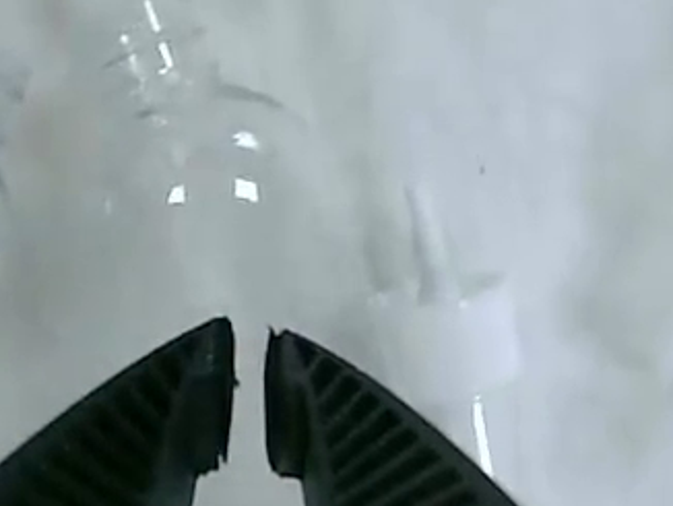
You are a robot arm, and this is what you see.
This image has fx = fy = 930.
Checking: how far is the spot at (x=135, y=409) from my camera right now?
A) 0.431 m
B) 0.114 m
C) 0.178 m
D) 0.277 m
B)
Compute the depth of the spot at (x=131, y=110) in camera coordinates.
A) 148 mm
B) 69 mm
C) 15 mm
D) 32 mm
A)
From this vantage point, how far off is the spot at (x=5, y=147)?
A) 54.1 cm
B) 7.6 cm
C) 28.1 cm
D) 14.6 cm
D)
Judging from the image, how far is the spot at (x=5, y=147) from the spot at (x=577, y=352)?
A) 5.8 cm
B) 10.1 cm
B)
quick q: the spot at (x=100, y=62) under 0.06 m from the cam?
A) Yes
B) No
B)
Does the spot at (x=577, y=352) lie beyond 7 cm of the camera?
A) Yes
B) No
A)
